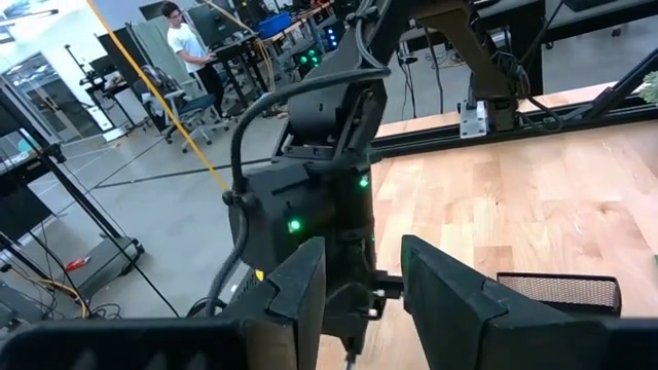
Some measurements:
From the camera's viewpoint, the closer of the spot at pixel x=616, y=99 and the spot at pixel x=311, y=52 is the spot at pixel x=616, y=99.
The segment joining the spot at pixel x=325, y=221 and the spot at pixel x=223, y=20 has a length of 452 centimeters.
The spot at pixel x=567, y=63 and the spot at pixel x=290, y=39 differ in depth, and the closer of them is the spot at pixel x=567, y=63.
